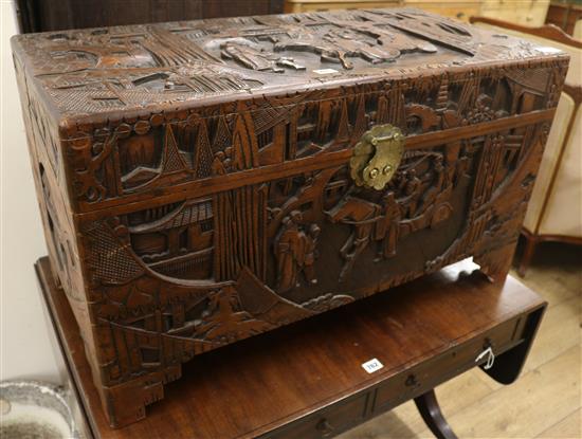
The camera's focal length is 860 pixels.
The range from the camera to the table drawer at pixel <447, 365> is 1.63 m.
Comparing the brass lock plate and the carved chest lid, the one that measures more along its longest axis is the carved chest lid.
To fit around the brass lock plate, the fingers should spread 0.08 m.
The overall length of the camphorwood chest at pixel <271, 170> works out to 0.82 m.
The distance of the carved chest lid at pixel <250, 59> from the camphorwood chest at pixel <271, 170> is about 0.20 m.
